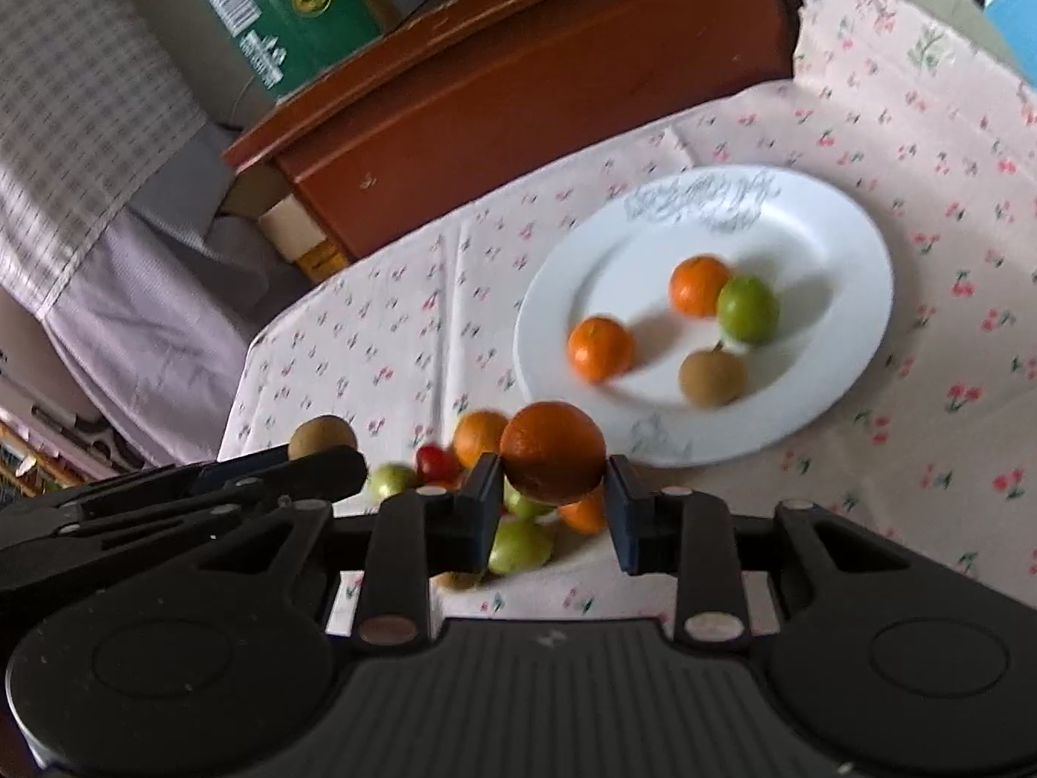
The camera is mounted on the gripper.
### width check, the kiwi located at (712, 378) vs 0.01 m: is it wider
Yes.

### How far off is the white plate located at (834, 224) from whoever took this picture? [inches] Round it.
11 in.

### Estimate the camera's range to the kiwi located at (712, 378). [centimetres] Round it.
23 cm.

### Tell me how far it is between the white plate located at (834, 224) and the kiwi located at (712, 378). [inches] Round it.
5 in.

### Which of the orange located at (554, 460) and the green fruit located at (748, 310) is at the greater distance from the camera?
The green fruit.

